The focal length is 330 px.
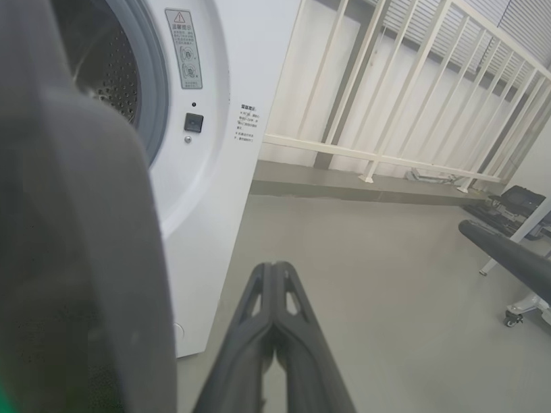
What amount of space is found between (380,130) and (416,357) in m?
1.13

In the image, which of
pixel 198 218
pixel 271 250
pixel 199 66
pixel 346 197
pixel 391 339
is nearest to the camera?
pixel 199 66

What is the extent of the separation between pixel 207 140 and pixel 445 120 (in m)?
1.76

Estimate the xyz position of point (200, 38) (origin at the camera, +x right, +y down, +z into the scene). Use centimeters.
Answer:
(-7.8, -17.4, 34.5)

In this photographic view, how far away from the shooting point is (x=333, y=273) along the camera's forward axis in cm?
102.6

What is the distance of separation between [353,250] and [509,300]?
1.992 feet

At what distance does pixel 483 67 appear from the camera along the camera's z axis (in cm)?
169.9

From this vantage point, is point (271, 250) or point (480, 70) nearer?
point (271, 250)

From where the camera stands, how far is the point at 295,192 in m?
1.50

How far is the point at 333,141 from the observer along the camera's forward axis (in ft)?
4.95

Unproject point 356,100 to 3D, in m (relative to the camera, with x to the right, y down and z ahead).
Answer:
(0.362, -0.473, 1.484)

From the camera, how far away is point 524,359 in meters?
0.90

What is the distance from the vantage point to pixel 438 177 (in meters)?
2.06

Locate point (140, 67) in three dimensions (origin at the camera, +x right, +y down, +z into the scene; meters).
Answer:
(-0.139, -0.143, 0.343)

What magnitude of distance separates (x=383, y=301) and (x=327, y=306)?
7.77 inches

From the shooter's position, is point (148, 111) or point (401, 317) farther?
point (401, 317)

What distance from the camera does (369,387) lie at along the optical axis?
68.2 centimetres

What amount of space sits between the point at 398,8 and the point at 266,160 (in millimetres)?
824

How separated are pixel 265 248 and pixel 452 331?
0.60 meters

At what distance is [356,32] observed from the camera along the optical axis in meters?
1.31

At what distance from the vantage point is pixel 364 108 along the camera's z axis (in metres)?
1.52

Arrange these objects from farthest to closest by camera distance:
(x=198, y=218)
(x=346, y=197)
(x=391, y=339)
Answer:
(x=346, y=197) → (x=391, y=339) → (x=198, y=218)
